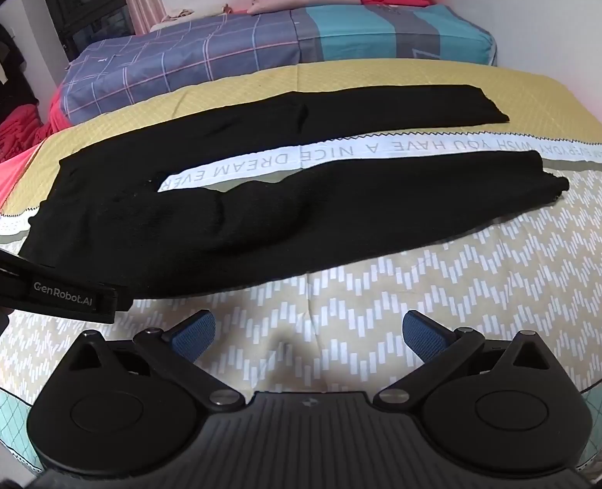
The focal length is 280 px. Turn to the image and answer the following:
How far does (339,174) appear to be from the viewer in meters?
0.26

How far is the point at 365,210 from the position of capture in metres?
0.24

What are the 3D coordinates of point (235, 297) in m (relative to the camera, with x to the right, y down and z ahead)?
(-0.054, 0.043, 0.230)

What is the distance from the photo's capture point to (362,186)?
25.0 cm

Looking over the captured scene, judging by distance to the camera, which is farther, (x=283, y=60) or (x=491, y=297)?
(x=283, y=60)

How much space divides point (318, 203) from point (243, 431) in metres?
0.21

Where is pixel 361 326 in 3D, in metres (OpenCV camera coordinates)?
(0.044, 0.059, 0.199)

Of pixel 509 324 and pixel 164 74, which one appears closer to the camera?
pixel 509 324

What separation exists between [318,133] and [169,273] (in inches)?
9.35

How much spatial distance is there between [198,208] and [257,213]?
0.07m

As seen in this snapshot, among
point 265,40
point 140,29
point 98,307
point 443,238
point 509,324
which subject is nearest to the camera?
point 98,307

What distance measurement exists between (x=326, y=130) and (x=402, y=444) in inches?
13.73

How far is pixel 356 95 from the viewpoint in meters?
0.37

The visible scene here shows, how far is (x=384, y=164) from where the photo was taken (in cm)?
26.2

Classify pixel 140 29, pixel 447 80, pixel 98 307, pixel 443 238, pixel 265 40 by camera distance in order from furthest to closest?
pixel 140 29 → pixel 265 40 → pixel 447 80 → pixel 443 238 → pixel 98 307

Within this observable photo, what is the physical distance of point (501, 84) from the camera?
38.0cm

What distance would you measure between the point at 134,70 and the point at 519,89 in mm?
1128

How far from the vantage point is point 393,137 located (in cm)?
31.7

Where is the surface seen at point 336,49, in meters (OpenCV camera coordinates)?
(0.110, -0.621, 0.761)

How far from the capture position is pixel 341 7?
2.793 feet

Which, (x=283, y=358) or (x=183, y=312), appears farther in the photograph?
(x=183, y=312)

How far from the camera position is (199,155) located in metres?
0.35

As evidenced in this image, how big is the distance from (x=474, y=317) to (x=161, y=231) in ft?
0.95
